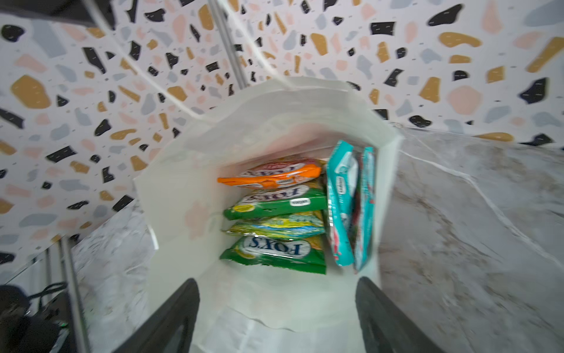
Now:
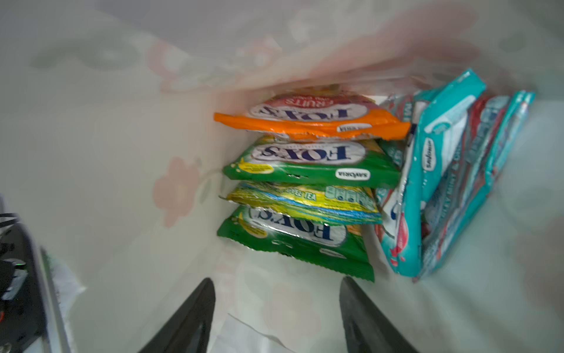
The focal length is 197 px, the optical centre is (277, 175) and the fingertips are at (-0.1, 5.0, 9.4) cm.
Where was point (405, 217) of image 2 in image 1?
[334, 224]
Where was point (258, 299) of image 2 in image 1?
[248, 297]
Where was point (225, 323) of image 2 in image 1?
[223, 311]
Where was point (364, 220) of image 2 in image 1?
[313, 231]
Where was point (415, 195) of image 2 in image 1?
[336, 210]
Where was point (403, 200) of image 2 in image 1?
[332, 214]
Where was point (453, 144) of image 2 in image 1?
[354, 178]
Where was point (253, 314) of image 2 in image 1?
[243, 306]
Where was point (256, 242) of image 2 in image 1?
[246, 261]
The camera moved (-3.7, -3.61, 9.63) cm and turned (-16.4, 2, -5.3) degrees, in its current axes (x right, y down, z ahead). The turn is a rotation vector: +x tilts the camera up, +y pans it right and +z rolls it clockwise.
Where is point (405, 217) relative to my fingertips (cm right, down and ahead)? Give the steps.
Match in image 1: (334, 224)
Lens distortion: small
Without the rotation = (334, 224) rotated by (16.4, -2, 5.3) degrees = (323, 171)
Shift in x = 323 - 405 = -82 px
Pixels from centre = 323 - 277 = 46 px
Depth = (focal length × move right - pixels from centre × move ahead) / shift = (197 × (-3.7) - 46 × 9.63) / (-82) = (-728.9 - 442.98) / (-82) = -1171.88 / (-82) = 14.3 cm
Right of the camera ≈ 9.3 cm
Down from the camera ≈ 2.8 cm
From the fingertips = (right, down, depth) - fingertips = (9.3, 2.8, 14.3) - (-0.1, 5.0, 9.4) = (9.4, -2.2, 4.9) cm
Would the fingertips close on that exact spot? no
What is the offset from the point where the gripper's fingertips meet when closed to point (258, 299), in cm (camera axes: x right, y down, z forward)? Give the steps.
Match in image 1: (248, 297)
Lens distortion: small
Without the rotation = (248, 297) rotated by (16.4, -2, 5.3) degrees = (237, 227)
Shift in y = 227 - 299 = -72 px
Pixels from centre = 227 - 175 = 52 px
Depth = (focal length × move down - pixels from centre × move ahead) / shift = (197 × (-3.61) - 52 × 9.63) / (-72) = (-711.17 - 500.76) / (-72) = -1211.93 / (-72) = 16.8 cm
Right of the camera ≈ -1.6 cm
Down from the camera ≈ 9.8 cm
From the fingertips = (right, down, depth) - fingertips = (-1.6, 9.8, 16.8) - (-0.1, 5.0, 9.4) = (-1.5, 4.8, 7.4) cm
Would the fingertips close on that exact spot? no
